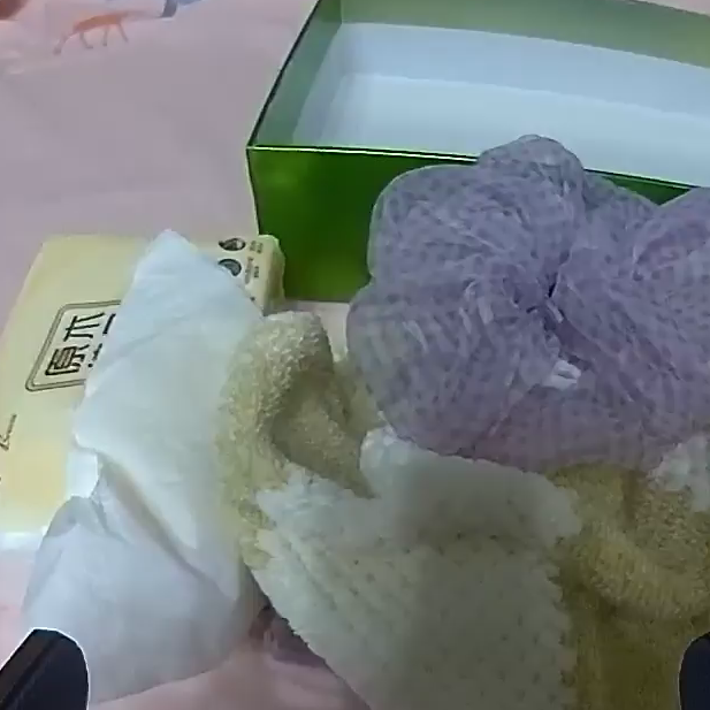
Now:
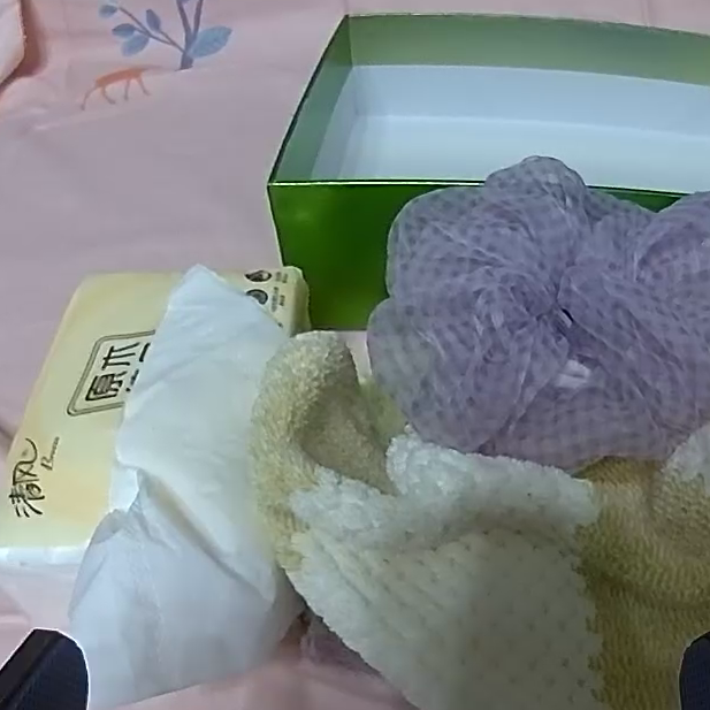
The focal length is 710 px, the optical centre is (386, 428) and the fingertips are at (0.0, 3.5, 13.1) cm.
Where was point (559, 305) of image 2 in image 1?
[551, 300]
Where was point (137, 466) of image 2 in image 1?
[97, 450]
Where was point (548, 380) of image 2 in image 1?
[536, 381]
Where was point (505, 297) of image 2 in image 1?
[495, 290]
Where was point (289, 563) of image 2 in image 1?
[254, 561]
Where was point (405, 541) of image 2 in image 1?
[377, 545]
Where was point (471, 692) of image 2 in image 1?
[438, 703]
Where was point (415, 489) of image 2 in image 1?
[390, 491]
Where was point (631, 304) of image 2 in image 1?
[628, 306]
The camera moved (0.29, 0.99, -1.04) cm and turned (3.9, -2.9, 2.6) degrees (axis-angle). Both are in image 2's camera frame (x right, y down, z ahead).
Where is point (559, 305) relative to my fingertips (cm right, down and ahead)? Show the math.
Match in image 1: (551, 300)
Lens distortion: small
With the camera's turn undone = (551, 300) rotated by (-3.9, 2.9, -2.6) degrees = (583, 340)
Shift in y = 340 - 305 = 35 px
Pixels from centre = 340 - 428 = -88 px
Depth = (focal length * move down - pixels from centre * move ahead) / shift = (710 * 0.99 - (-88) * (-1.04)) / 35 = (702.9 - 91.52) / 35 = 611.38 / 35 = 17.5 cm
Right of the camera ≈ 4.4 cm
Down from the camera ≈ -3.1 cm
Offset = (right, down, depth) - fingertips = (4.4, -3.1, 17.5) - (0.0, 3.5, 13.1) = (4.4, -6.6, 4.4) cm
Would closing now pinch that exact spot? no
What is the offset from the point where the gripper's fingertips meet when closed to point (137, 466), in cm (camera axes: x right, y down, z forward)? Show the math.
Match in image 1: (97, 450)
Lens distortion: large, but it mostly cancels out here
With the camera's turn undone = (97, 450) rotated by (-3.9, 2.9, -2.6) degrees = (139, 510)
Shift in y = 510 - 466 = 44 px
Pixels from centre = 510 - 428 = 82 px
Depth = (focal length * move down - pixels from centre * move ahead) / shift = (710 * 0.99 - 82 * (-1.04)) / 44 = (702.9 - (-85.28)) / 44 = 788.18 / 44 = 17.9 cm
Right of the camera ≈ -6.5 cm
Down from the camera ≈ 1.0 cm
Offset = (right, down, depth) - fingertips = (-6.5, 1.0, 17.9) - (0.0, 3.5, 13.1) = (-6.5, -2.5, 4.8) cm
Would closing now pinch that exact spot? no
